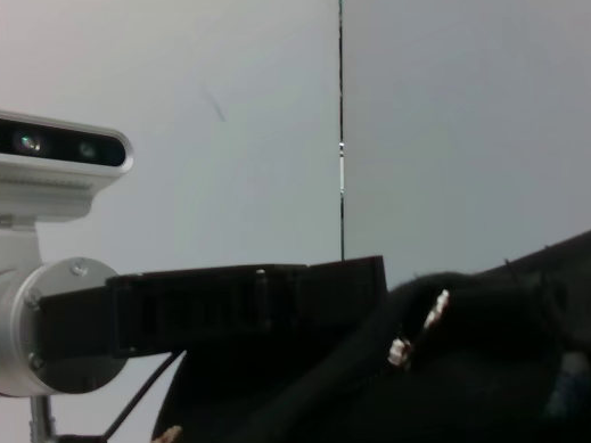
Who's closer to the camera, pixel column 93, row 149 or pixel column 39, row 98?
Answer:
The nearer one is pixel column 93, row 149.
Measure the straight-line distance from pixel column 337, row 101 to pixel column 145, row 96. Measure in centimeters.
Answer:
It comes to 22 cm.
Is distance camera to pixel column 396, row 262 smaller than 60 cm? Yes or no?
Answer:
No
quick q: pixel column 375, row 80 under 40 cm from the cam? Yes or no?
Answer:
No
please estimate depth for pixel column 145, row 96
Measure in centimeters.
Answer:
Roughly 73 cm.
Less than 55 cm between the lens and pixel column 337, row 101? Yes or no?
Answer:
No
What's the z-distance of pixel column 311, row 58 from the camera? Measure in centimeters.
Answer:
It's roughly 80 cm from the lens.
How far is pixel column 375, row 80 located from pixel column 39, row 98? Measure in centimeters.
Answer:
About 35 cm.
